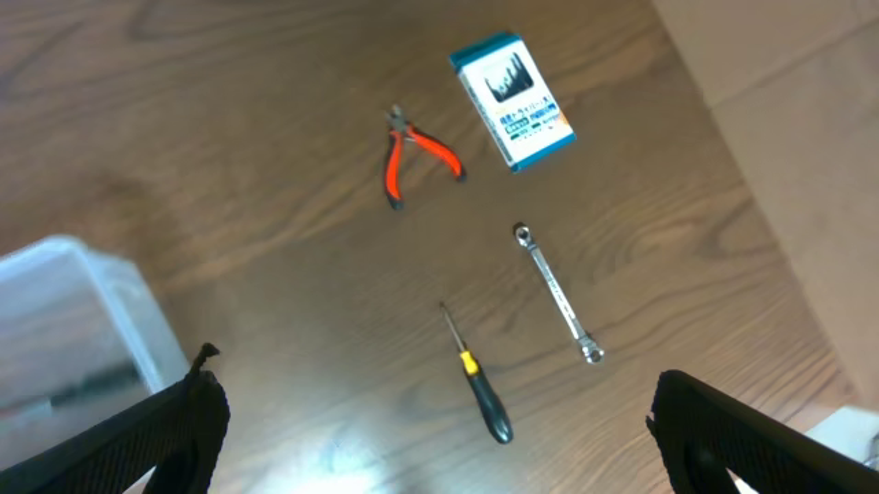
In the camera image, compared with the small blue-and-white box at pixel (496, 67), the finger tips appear lower.
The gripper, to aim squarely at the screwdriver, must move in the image down.
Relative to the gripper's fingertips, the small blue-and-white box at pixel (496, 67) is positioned 6 centimeters to the right, 5 centimeters up and 44 centimeters forward.
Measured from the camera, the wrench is 47 centimeters away.
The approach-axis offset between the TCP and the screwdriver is 26 centimeters.
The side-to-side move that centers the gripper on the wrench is 17 centimeters to the right.
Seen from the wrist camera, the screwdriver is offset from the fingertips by 5 centimeters to the right.
